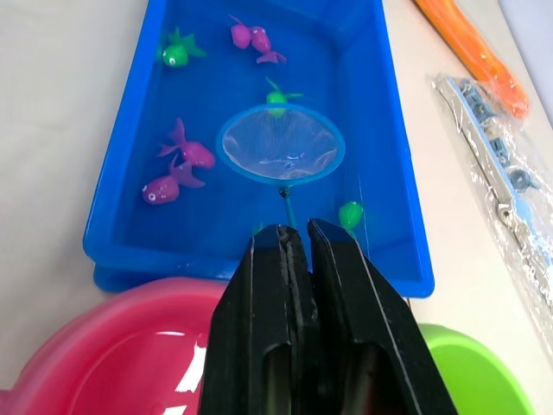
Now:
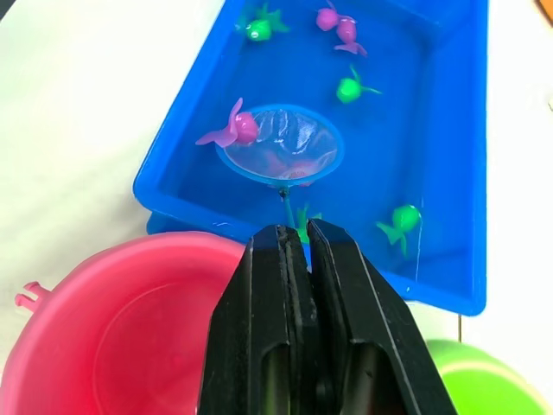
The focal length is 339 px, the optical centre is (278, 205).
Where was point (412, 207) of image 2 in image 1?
[354, 203]
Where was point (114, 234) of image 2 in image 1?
[59, 297]
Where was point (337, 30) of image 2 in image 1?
[253, 44]
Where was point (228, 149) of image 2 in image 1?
moved
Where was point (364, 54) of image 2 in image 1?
[284, 61]
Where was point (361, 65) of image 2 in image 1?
[282, 73]
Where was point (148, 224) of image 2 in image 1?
[96, 276]
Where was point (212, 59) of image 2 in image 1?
[140, 88]
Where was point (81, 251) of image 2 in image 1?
[21, 326]
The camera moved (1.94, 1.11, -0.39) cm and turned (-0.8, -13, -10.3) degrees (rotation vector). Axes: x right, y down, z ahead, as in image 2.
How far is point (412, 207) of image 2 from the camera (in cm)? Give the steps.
Same point in image 1: (354, 203)
Lens distortion: small
Without the rotation = (354, 203) rotated by (0.8, 13, 10.3) degrees = (440, 220)
Shift in x = 440 - 412 = 28 px
Pixels from centre = 440 - 278 = 162 px
Depth = (focal length × move right - pixels from centre × move ahead) / shift = (339 × 1.94 - 162 × (-0.39)) / 28 = (657.66 - (-63.18)) / 28 = 720.84 / 28 = 25.7 cm
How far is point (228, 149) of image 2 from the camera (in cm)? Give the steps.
Same point in image 1: it moved, so can't triangulate
Depth ≈ 19.6 cm
